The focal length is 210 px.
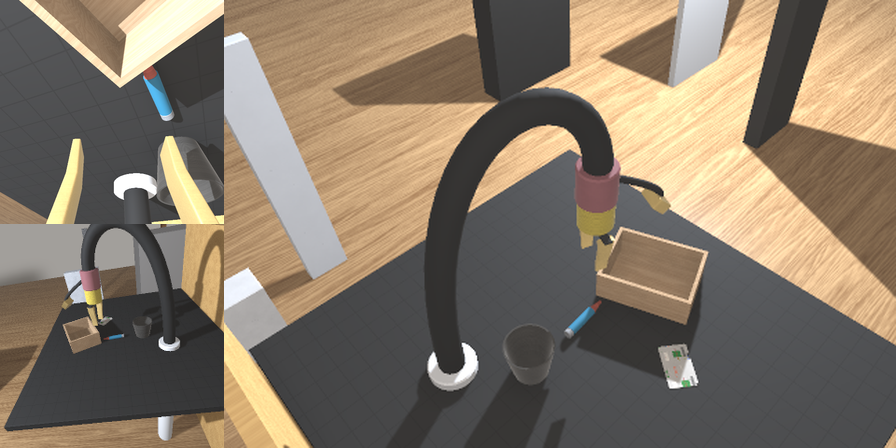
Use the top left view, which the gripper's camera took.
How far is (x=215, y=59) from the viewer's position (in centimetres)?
23.2

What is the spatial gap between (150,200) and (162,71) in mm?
371

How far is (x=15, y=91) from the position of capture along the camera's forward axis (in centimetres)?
26.4

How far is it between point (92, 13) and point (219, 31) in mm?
127

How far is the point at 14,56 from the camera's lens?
0.748 ft

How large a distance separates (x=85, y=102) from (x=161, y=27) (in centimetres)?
14.4

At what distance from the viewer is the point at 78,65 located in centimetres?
23.6

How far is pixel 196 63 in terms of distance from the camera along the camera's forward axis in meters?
0.23

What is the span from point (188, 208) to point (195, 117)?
209mm

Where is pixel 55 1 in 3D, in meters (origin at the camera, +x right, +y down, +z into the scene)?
(-0.041, -0.080, 0.148)

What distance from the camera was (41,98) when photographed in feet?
0.89

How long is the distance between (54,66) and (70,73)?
0.02 metres

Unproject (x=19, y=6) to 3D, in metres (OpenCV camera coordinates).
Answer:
(-0.086, -0.098, 0.191)

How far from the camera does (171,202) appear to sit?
327mm

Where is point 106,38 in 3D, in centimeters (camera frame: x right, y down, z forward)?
(-0.5, -6.7, 18.9)

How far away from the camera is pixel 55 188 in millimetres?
464

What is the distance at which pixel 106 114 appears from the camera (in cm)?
29.4
